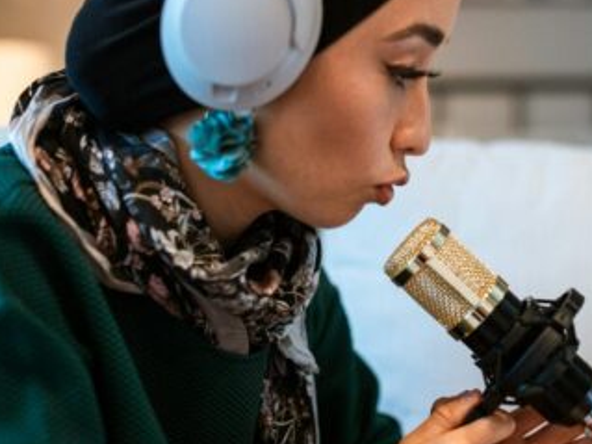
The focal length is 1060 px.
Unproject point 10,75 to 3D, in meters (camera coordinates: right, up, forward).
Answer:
(-0.71, 0.36, 2.64)

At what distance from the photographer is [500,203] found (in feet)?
3.97

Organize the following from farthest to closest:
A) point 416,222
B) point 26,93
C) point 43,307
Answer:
point 416,222 > point 26,93 > point 43,307

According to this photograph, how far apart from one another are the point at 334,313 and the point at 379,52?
1.22 feet

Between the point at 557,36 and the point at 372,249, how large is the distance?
2.08 meters

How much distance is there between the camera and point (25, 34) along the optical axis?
10.3 feet

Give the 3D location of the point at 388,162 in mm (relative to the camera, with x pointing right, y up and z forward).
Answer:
(64, 41, 730)

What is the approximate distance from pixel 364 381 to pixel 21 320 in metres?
0.47

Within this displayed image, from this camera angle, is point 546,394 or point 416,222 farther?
point 416,222

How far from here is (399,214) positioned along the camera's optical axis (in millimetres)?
1239

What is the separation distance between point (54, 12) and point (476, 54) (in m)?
1.26

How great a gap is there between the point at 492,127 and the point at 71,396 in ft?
8.41

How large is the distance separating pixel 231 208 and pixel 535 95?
2.48 meters

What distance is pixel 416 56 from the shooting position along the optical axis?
0.72 m

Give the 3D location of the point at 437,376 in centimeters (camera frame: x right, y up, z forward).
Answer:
(15, -16, 113)

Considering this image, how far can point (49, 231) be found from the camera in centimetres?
69

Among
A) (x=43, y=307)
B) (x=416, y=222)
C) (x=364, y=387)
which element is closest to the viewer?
(x=43, y=307)

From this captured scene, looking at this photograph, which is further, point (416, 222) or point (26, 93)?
point (416, 222)

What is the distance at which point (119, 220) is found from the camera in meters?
0.72

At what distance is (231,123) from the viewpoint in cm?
69

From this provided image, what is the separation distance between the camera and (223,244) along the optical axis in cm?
81

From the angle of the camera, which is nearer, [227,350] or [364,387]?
[227,350]

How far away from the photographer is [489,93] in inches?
123
